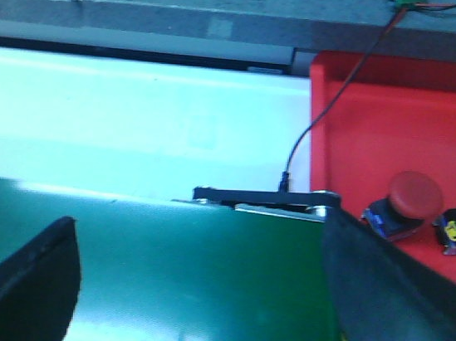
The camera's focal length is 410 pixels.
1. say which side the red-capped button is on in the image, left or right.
right
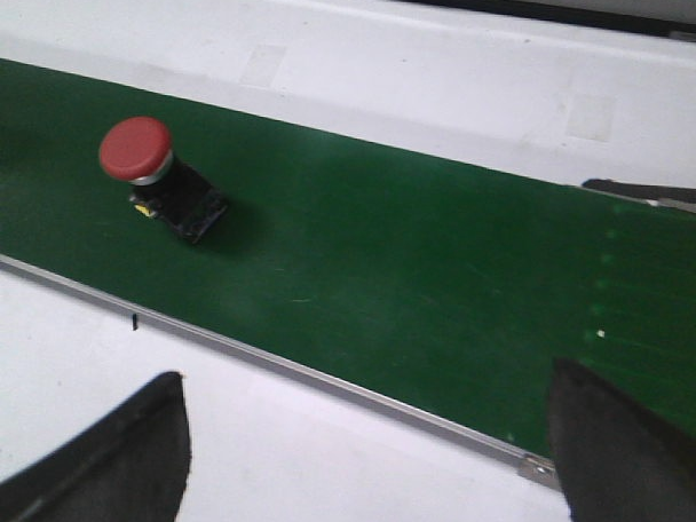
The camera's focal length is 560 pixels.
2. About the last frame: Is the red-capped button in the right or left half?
left
